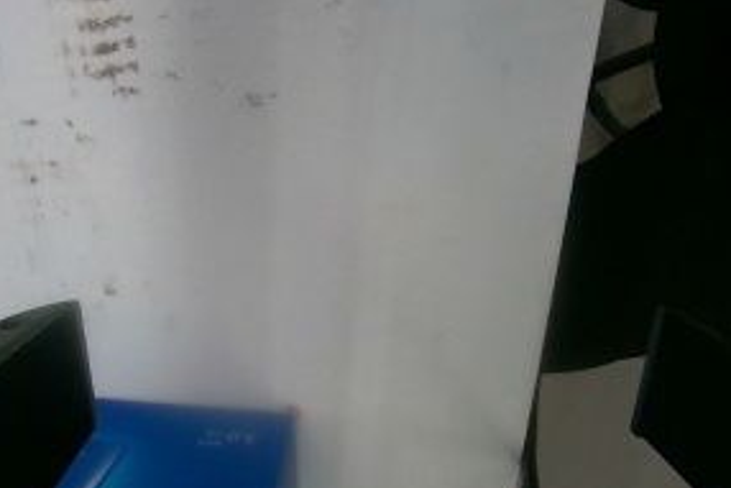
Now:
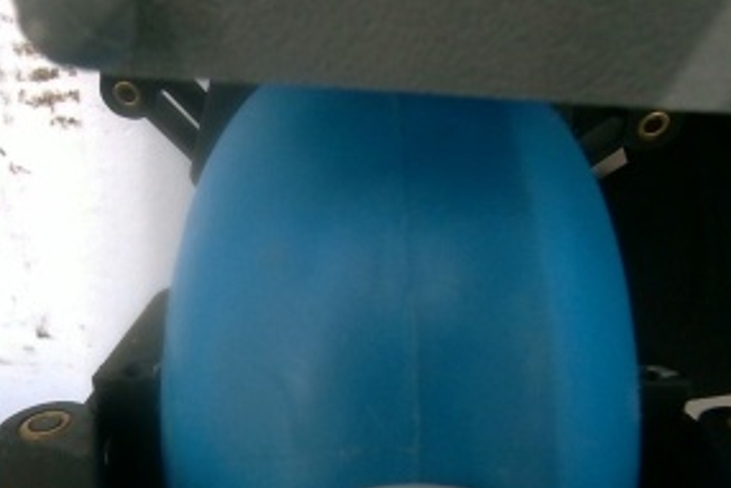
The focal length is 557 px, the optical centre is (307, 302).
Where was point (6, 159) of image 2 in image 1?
[73, 130]
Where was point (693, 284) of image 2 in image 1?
[729, 225]
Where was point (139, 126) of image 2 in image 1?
[194, 92]
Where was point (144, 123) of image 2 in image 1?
[199, 89]
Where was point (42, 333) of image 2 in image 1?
[109, 290]
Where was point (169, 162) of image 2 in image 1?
[223, 123]
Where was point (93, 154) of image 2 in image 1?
[152, 120]
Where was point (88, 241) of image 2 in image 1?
[149, 202]
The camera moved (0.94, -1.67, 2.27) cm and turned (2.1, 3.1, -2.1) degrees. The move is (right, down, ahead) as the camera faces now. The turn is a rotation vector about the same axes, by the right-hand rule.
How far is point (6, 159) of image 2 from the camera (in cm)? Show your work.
In image 1: (73, 130)
Lens distortion: small
With the camera's turn undone = (73, 130) rotated by (-2.1, -3.1, 2.1) degrees = (46, 139)
Parallax in x = 46 - 6 = 40 px
Pixels from centre = 46 - 307 = -261 px
Depth = (focal length · move right - pixels from centre · move ahead) / parallax = (557 · 0.94 - (-261) · 2.27) / 40 = (523.58 - (-592.47)) / 40 = 1116.05 / 40 = 27.9 cm
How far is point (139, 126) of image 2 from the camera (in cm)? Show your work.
In image 1: (194, 92)
Lens distortion: small
With the camera's turn undone = (194, 92) rotated by (-2.1, -3.1, 2.1) degrees = (171, 108)
Parallax in x = 171 - 139 = 32 px
Pixels from centre = 171 - 307 = -136 px
Depth = (focal length · move right - pixels from centre · move ahead) / parallax = (557 · 0.94 - (-136) · 2.27) / 32 = (523.58 - (-308.72)) / 32 = 832.3 / 32 = 26.0 cm
